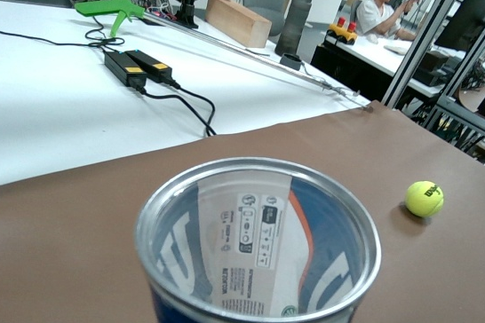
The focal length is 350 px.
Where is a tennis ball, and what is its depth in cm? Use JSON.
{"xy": [425, 196], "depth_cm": 63.3}
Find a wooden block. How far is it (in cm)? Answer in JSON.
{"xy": [228, 16], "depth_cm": 120.8}
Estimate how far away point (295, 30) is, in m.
1.215
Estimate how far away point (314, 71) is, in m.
1.235
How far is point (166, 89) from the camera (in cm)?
74.7
